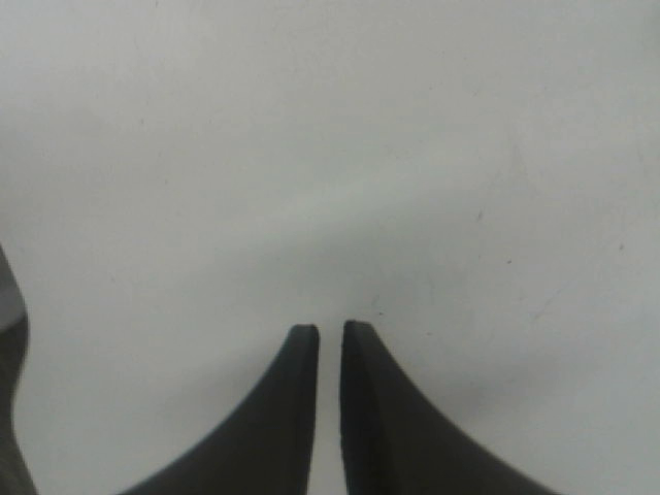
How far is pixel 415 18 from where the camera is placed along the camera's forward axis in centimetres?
22.7

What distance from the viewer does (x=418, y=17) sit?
0.746ft

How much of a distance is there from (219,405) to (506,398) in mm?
140

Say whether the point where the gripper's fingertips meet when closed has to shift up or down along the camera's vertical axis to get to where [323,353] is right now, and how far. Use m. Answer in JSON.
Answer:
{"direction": "down", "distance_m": 0.027}

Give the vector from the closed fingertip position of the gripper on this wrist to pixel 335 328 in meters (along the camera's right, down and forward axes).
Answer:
(0.003, 0.016, 0.119)

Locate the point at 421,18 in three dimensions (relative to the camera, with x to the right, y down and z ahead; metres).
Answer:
(0.040, -0.092, 0.228)

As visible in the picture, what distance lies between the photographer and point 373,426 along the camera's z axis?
0.077 m

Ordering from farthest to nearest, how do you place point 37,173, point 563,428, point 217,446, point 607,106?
1. point 563,428
2. point 607,106
3. point 37,173
4. point 217,446

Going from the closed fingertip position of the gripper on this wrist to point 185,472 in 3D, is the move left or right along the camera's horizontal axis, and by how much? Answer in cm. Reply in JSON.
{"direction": "left", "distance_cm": 1.8}

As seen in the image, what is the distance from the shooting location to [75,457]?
0.230 m

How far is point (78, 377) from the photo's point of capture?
0.226m

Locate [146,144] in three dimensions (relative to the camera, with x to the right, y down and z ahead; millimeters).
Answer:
(-77, -35, 218)

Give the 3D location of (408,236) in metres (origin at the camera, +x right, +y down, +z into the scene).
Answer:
(0.037, 0.004, 0.239)

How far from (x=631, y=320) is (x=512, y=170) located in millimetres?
101

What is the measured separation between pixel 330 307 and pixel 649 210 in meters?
0.164

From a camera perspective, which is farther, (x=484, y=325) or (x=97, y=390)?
(x=484, y=325)

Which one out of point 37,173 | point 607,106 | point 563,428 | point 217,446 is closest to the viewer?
point 217,446

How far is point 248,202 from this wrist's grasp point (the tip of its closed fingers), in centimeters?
12.0

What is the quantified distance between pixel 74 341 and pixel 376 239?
13.9cm

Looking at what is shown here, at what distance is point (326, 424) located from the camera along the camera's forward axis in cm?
24.5

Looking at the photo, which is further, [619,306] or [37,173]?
[619,306]

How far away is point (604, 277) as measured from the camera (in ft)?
0.842

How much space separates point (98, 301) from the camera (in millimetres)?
223

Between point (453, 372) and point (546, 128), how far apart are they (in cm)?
12.4

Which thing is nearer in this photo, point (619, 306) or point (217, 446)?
point (217, 446)

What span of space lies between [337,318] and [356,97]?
0.330 ft

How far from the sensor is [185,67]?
0.711 ft
